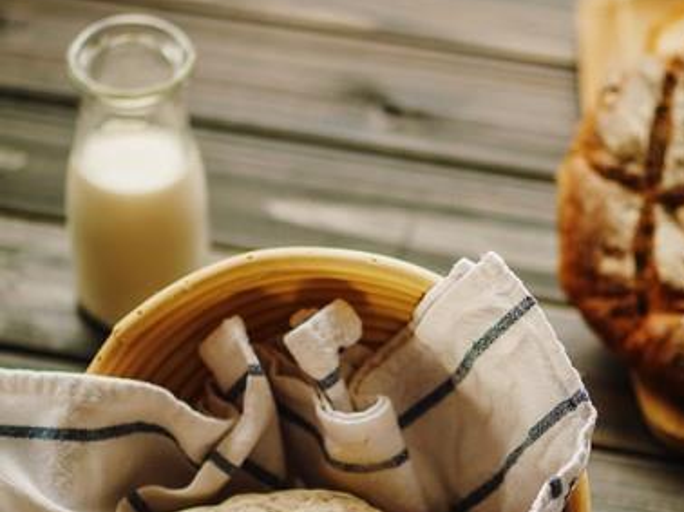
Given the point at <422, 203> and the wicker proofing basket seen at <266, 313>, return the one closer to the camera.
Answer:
The wicker proofing basket seen at <266, 313>.
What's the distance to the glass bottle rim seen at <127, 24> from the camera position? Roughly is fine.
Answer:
Approx. 41 inches.
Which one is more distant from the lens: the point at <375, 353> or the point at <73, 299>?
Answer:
The point at <73, 299>.
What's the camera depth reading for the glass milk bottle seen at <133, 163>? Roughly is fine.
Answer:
Approx. 41 inches.
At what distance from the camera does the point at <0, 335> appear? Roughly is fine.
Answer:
Approx. 43 inches.
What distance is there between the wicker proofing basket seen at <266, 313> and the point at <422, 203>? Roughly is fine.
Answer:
Approx. 9 inches.
